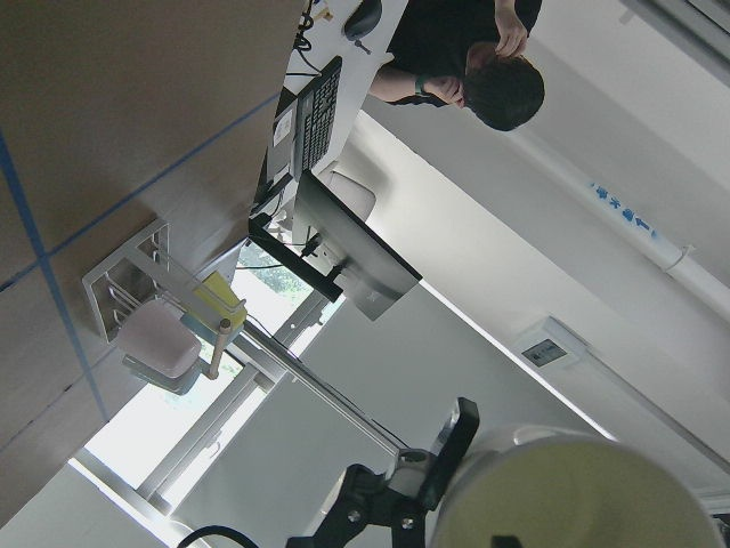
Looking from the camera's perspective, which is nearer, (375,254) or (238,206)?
(238,206)

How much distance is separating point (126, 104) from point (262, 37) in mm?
205

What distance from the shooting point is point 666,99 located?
2305mm

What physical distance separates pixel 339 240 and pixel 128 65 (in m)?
0.70

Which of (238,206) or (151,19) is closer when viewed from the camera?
(151,19)

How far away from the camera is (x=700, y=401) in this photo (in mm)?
2414

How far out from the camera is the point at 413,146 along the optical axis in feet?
7.78

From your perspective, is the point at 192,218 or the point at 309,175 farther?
the point at 309,175

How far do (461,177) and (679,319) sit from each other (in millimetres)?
1176

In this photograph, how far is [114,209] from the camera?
1.995 feet

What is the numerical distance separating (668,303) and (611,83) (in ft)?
3.37

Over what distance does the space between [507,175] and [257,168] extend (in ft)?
5.76

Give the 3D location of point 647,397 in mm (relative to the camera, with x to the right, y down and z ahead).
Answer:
(1389, 595, 2610)

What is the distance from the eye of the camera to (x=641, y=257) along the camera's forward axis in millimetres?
2453

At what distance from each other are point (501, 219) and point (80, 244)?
199.3cm

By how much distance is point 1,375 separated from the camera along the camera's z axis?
25.29 inches

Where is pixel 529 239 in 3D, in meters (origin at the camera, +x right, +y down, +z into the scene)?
(0.727, -0.168, 2.348)

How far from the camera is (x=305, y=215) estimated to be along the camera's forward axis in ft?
3.87

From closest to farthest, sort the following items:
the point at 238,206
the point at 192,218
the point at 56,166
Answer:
1. the point at 56,166
2. the point at 192,218
3. the point at 238,206

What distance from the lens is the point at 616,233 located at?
245.9 centimetres

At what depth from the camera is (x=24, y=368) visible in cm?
68.1

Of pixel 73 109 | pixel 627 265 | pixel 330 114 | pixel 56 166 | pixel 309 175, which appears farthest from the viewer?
pixel 627 265

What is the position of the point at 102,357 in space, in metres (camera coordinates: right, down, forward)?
(-0.446, 0.137, 0.898)
